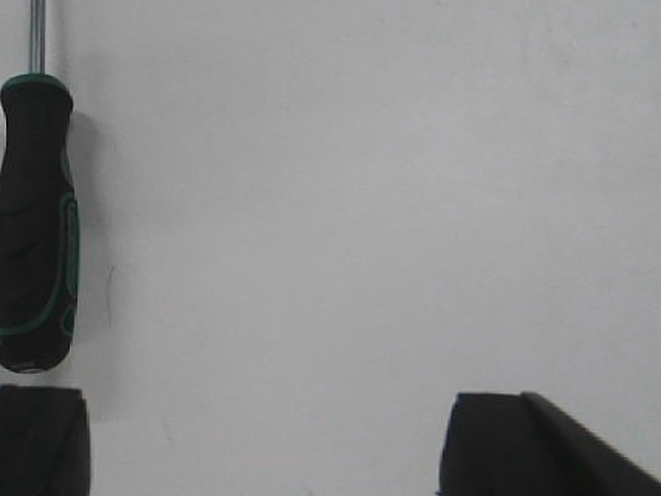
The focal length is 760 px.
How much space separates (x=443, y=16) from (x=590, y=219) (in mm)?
100

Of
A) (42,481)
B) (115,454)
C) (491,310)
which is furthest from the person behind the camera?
(491,310)

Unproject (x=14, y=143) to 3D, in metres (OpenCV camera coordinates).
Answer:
(-0.114, -0.038, 0.272)

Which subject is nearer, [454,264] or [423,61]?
[454,264]

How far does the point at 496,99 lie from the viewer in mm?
304

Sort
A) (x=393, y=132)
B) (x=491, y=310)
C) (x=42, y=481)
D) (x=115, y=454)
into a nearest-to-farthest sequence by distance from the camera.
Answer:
1. (x=42, y=481)
2. (x=115, y=454)
3. (x=491, y=310)
4. (x=393, y=132)

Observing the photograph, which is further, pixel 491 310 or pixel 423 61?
pixel 423 61

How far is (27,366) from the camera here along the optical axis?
0.851ft

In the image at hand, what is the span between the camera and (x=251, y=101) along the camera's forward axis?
0.985 feet

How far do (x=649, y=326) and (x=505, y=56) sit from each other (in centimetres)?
11.5

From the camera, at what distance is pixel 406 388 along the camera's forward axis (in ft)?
0.881

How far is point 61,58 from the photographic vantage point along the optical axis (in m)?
0.303

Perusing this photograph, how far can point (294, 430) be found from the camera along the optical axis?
0.862 ft

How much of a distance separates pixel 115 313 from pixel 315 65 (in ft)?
0.409

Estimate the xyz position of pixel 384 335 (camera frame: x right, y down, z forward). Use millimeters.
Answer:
(19, 31, 274)

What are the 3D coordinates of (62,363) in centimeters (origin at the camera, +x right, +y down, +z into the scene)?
(-9.5, 4.1, 26.8)

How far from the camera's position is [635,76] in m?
0.309

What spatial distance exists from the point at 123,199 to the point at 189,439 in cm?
9.3

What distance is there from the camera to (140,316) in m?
0.273

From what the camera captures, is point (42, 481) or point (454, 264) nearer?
point (42, 481)

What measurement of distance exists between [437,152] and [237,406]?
12.1 cm

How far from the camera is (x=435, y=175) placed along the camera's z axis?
0.293 m

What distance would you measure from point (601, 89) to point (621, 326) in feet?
0.306
